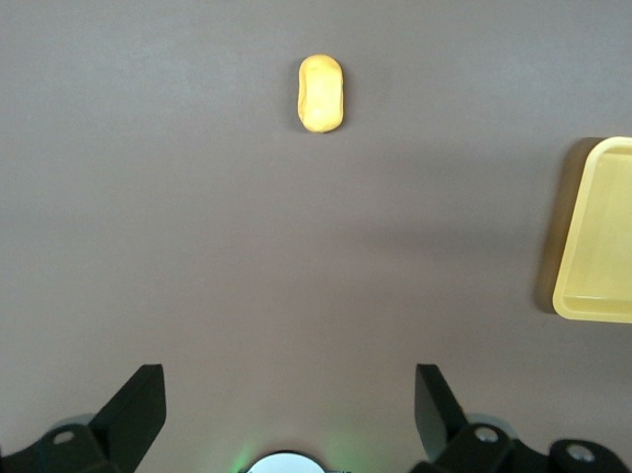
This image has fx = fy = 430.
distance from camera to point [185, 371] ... 67.7 cm.
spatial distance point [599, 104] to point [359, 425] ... 58.7 cm.
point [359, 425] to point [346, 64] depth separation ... 15.7 cm.
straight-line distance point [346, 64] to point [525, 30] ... 22.7 cm.
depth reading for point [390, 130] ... 56.4 cm.
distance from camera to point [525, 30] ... 52.4 cm.
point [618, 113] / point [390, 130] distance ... 29.9 cm.
